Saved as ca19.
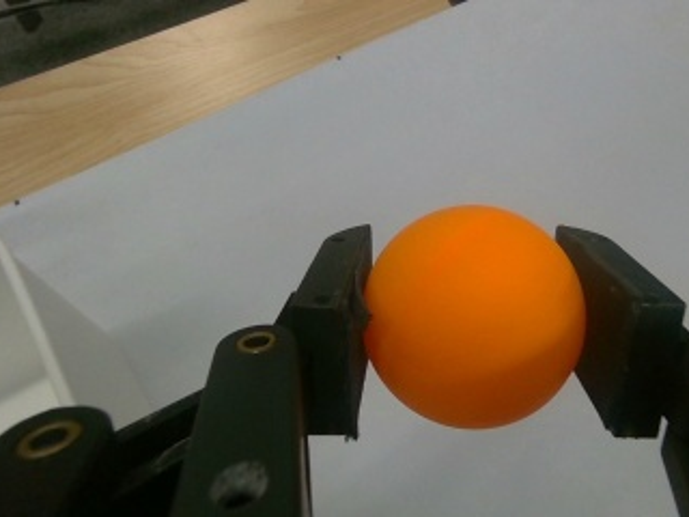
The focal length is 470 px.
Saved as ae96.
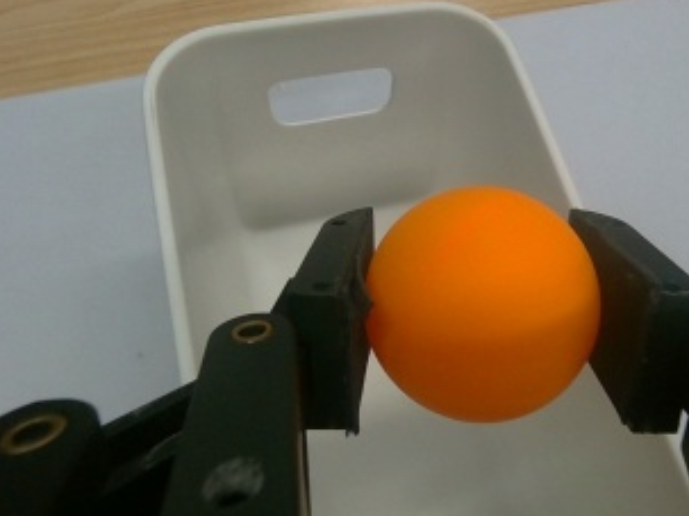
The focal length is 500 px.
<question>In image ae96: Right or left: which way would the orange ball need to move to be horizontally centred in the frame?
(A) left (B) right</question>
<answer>A</answer>
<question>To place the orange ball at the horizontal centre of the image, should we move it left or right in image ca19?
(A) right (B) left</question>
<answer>B</answer>
